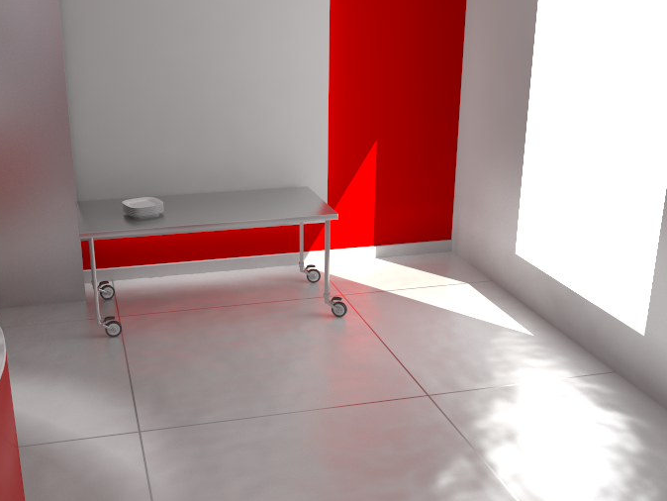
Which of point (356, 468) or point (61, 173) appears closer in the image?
point (356, 468)

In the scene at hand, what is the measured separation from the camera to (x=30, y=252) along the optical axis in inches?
220

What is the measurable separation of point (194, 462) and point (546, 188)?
3.09 m

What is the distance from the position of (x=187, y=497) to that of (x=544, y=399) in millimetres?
1962

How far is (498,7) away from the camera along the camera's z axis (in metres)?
5.90

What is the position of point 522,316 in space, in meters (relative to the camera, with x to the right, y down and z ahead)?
(1.20, 0.42, 5.66)

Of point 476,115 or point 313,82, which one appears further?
point 476,115

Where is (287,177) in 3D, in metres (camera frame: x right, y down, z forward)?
(-0.32, -0.50, 6.03)

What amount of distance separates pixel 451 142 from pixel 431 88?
1.44 ft

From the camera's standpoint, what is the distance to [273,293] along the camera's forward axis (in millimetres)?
5979

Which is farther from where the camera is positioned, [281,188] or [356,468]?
[281,188]

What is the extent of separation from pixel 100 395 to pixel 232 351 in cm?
85

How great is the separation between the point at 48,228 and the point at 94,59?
3.63 ft

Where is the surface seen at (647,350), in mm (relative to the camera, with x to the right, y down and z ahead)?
(1625, 517, 4626)

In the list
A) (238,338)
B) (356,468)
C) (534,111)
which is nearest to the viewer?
(356,468)

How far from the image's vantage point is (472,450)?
4.10 metres

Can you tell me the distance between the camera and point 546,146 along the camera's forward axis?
5.74 metres

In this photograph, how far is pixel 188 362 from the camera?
16.2 ft

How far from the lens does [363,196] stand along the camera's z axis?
656cm

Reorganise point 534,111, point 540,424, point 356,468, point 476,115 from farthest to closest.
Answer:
point 476,115, point 534,111, point 540,424, point 356,468

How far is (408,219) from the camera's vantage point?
6.73 m

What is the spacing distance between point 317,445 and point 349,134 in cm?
288

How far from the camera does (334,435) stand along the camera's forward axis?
420 cm
